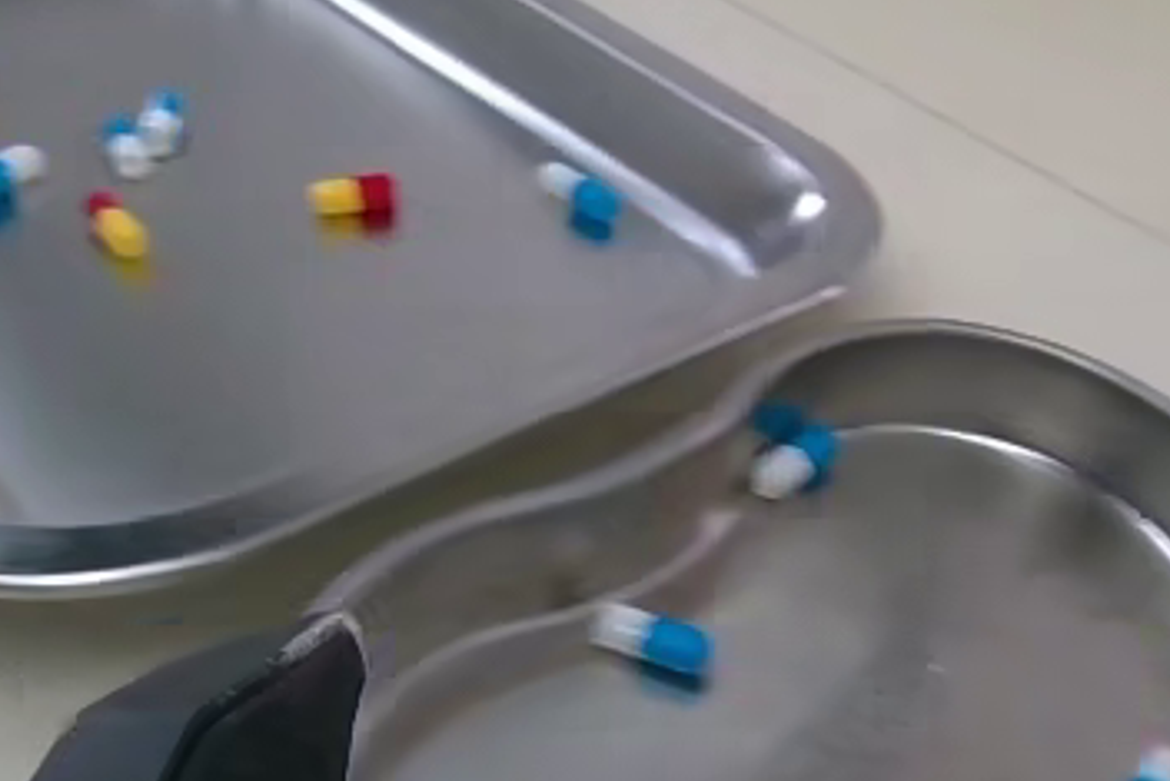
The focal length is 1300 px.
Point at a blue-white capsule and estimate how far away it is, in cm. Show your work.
Position in the image: (673, 646)
Opposite edges: (593, 619), (709, 658)
Apparent span = sqrt((709 - 593)^2 + (658 - 619)^2) = 122 px
Actual span: about 2.0 cm
Distance from the camera = focal length * actual span / apparent span = 1300 * 2.0 / 122 = 21.3 cm
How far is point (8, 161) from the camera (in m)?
0.28
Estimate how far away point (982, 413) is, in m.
0.25
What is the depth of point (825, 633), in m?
0.21
